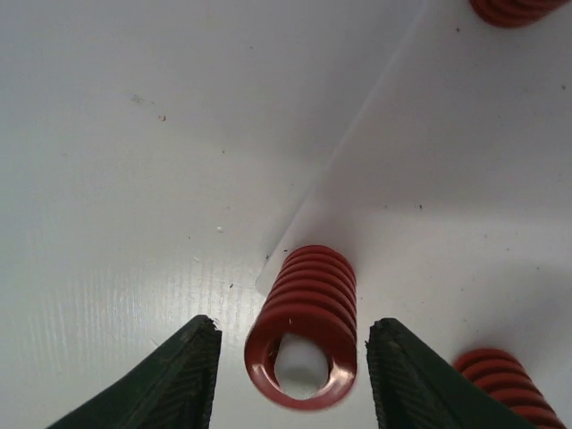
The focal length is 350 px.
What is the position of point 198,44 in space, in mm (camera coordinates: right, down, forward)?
(-35, -67, 137)

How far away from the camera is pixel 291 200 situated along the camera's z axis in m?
0.148

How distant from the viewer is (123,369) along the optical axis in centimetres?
18.3

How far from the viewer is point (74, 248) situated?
0.549ft

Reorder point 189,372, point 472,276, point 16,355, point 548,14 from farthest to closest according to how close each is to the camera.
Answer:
1. point 16,355
2. point 472,276
3. point 548,14
4. point 189,372

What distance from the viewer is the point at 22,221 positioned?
0.167 m

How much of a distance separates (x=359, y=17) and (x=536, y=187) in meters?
0.092

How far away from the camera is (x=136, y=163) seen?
152mm

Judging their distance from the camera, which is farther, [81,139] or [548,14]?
[81,139]

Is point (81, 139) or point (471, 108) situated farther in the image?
point (81, 139)

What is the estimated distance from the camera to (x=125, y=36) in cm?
13.9

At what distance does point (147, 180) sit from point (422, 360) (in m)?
0.131

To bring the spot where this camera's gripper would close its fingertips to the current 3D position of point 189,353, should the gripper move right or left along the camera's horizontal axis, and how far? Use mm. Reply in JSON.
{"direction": "left", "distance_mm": 21}

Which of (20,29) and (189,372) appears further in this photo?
(20,29)

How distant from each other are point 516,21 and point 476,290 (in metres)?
0.099

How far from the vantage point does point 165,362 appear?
0.213ft

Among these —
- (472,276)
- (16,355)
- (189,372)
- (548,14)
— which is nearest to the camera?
(189,372)

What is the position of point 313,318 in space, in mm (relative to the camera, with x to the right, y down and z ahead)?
(7, 28, 96)

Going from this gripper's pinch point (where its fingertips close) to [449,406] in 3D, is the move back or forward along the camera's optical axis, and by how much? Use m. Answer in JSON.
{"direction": "back", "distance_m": 0.044}

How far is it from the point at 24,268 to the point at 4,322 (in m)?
0.037

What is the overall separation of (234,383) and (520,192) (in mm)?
155

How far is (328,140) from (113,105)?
0.092 meters

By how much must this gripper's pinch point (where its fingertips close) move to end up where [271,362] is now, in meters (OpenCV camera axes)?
(-0.005, 0.009, 0.004)

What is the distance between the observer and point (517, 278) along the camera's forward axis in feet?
0.462

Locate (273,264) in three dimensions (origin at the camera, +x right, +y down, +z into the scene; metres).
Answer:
(-0.006, 0.021, 0.156)

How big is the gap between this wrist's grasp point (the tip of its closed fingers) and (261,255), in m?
0.064

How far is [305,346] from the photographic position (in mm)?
95
